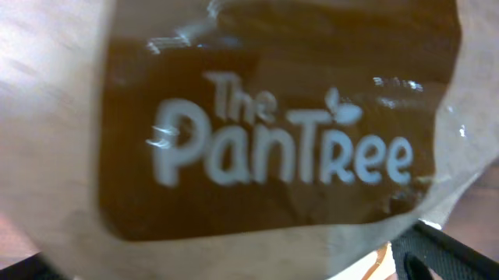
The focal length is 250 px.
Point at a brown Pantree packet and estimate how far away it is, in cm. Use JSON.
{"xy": [269, 111], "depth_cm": 4.5}
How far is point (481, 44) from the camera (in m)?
0.055
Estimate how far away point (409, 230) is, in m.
0.078
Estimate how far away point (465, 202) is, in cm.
8.8
